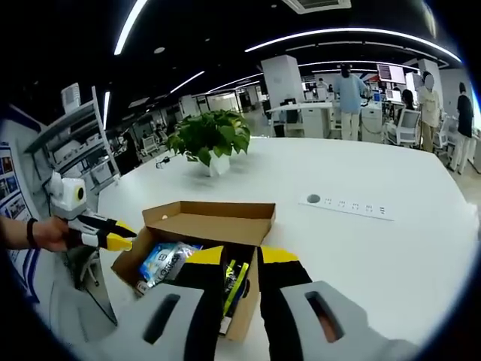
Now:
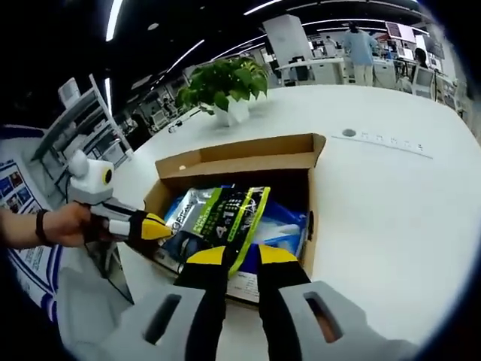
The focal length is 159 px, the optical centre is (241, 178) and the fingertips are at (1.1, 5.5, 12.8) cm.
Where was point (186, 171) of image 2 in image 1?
[167, 221]
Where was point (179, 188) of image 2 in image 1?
[160, 235]
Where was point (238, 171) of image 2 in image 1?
[206, 238]
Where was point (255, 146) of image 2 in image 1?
[227, 209]
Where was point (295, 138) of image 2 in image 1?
[261, 206]
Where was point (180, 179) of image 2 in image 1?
[161, 231]
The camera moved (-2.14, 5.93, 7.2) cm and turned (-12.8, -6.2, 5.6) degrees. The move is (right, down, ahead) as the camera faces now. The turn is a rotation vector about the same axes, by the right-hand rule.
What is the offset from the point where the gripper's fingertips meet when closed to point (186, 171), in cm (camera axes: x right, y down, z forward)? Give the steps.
In image 1: (167, 221)
Lens distortion: too large to triangulate
Depth ≈ 32.3 cm
Right of the camera ≈ -11.5 cm
Down from the camera ≈ -1.5 cm
Offset = (right, down, depth) - fingertips = (-11.5, -1.5, 32.3) - (1.1, 5.5, 12.8) = (-12.6, -7.0, 19.5) cm
Between the fingers? no
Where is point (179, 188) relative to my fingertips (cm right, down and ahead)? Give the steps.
In image 1: (160, 235)
Lens distortion: too large to triangulate
Depth ≈ 29.7 cm
Right of the camera ≈ -12.0 cm
Down from the camera ≈ 2.0 cm
Offset = (right, down, depth) - fingertips = (-12.0, 2.0, 29.7) - (1.1, 5.5, 12.8) = (-13.1, -3.5, 16.9) cm
Between the fingers? no
